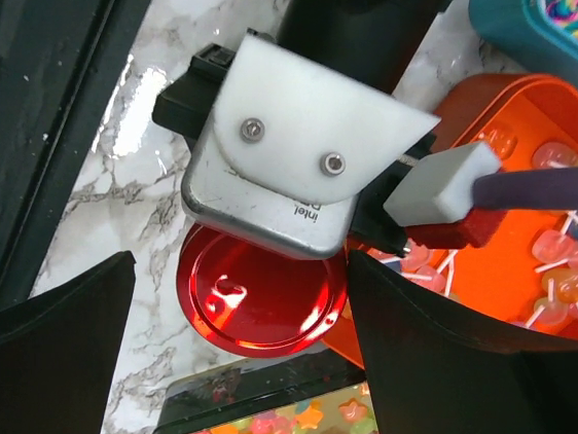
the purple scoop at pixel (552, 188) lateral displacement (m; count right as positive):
0.054
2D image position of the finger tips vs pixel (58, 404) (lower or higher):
higher
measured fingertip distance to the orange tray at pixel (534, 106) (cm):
21.4
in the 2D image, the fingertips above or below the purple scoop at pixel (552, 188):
below
